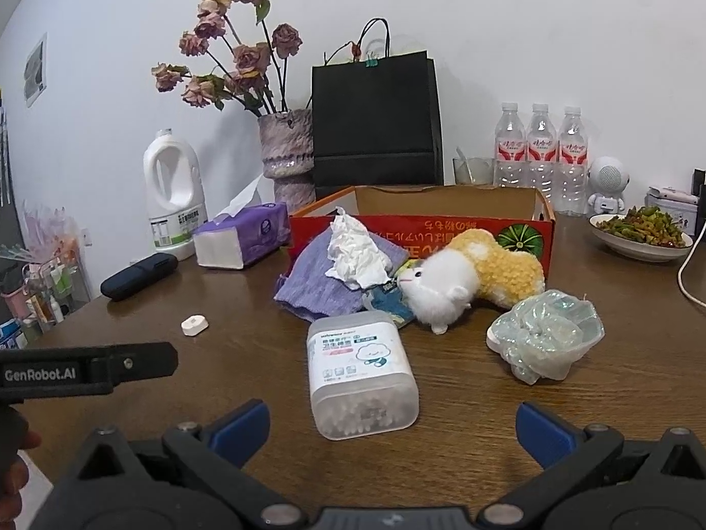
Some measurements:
<question>Reading the photo right to left like a line of Arabic text, do you come to the plush sheep at 474,273 before or after the photo's centre?
[A] after
[B] before</question>
<answer>B</answer>
<question>If one sentence says the crumpled plastic bag at 545,339 is not left of centre and another says the crumpled plastic bag at 545,339 is not right of centre, which sentence is wrong, the second or the first?
[A] the second
[B] the first</question>
<answer>A</answer>
<question>Measured horizontally, which side edge of the photo is a shorter distance from the plush sheep at 474,273: right or left?
[A] right
[B] left</question>
<answer>A</answer>
<question>Which vertical edge of the picture, left or right, is nearest to the crumpled plastic bag at 545,339?
[A] right
[B] left</question>
<answer>A</answer>
